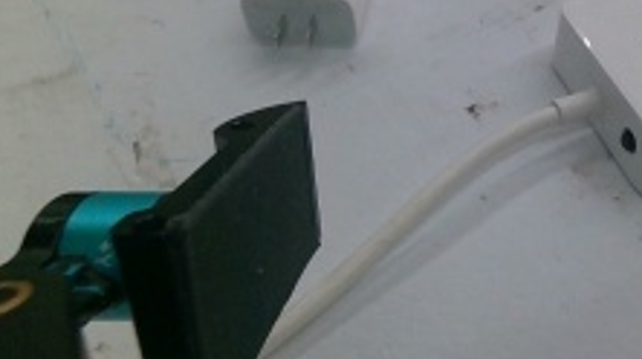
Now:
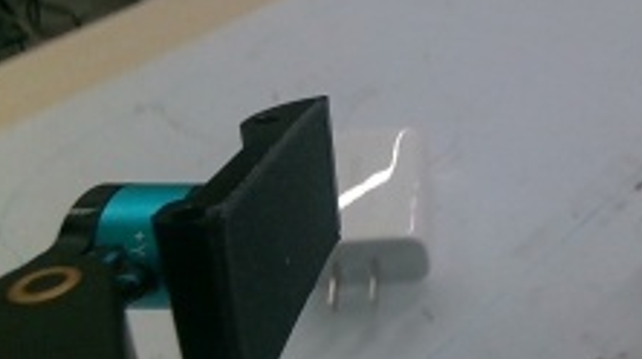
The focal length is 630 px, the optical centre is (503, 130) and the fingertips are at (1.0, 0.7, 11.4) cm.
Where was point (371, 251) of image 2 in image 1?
[310, 9]
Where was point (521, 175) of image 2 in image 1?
out of view
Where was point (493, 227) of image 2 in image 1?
[415, 21]
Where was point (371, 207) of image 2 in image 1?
out of view
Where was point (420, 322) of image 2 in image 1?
[344, 71]
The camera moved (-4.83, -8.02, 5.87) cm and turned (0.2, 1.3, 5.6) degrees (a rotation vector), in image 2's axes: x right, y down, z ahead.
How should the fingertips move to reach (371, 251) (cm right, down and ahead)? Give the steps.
Match in image 1: (310, 9)
Lens distortion: small
Without the rotation = (310, 9) rotated by (-0.2, -1.3, -5.6) degrees = (284, 31)
Parallax in y = 31 - 251 = -220 px
Pixels from centre = 31 - 130 = -99 px
Depth = (focal length * move down - pixels from centre * move ahead) / parallax = (630 * (-8.02) - (-99) * 5.87) / (-220) = (-5052.6 - (-581.13)) / (-220) = -4471.47 / (-220) = 20.3 cm
Right of the camera = (x - centre x) * depth / focal length = (371 - 503) * 20.3 / 630 = -4.3 cm
Down from the camera = (y - centre y) * depth / focal length = (251 - 130) * 20.3 / 630 = 3.9 cm
From the fingertips = (right, down, depth) - fingertips = (-4.3, 3.9, 20.3) - (1.0, 0.7, 11.4) = (-5.3, 3.2, 8.9) cm
Between the fingers? no
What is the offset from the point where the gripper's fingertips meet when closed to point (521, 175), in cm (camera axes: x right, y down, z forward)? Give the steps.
Match in image 1: out of view, so can't triangulate
Estimated depth: about 24.8 cm
Right of the camera = (x - centre x) * depth / focal length = (521 - 503) * 24.8 / 630 = 0.7 cm
Down from the camera = (y - centre y) * depth / focal length = (175 - 130) * 24.8 / 630 = 1.8 cm
From the fingertips = (right, down, depth) - fingertips = (0.7, 1.8, 24.8) - (1.0, 0.7, 11.4) = (-0.3, 1.1, 13.4) cm
Between the fingers? no
